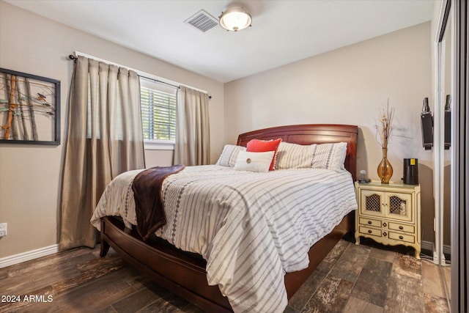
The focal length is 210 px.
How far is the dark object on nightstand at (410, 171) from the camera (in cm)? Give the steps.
Endpoints: (410, 158), (410, 185)
Actual span ≈ 27.2 cm
Span in the image = 185 - 158 = 27 px
Distance = focal length × actual span / span in the image = 210 × 27.2 / 27 = 211.6 cm
